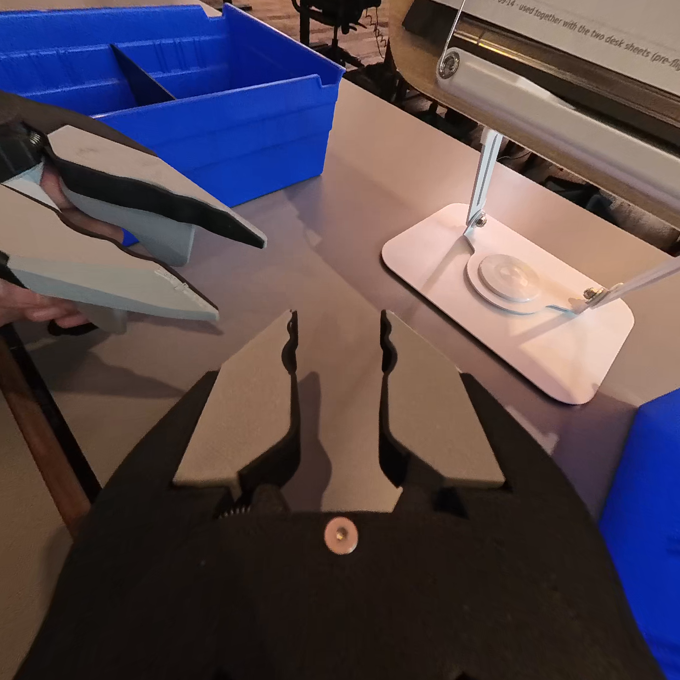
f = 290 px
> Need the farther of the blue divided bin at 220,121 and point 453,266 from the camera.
point 453,266
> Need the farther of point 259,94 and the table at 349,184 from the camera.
the table at 349,184
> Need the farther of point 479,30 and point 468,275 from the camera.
point 468,275
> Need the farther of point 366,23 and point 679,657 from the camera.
point 366,23
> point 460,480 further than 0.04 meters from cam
yep
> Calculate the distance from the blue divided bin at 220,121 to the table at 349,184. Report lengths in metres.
about 0.167 meters
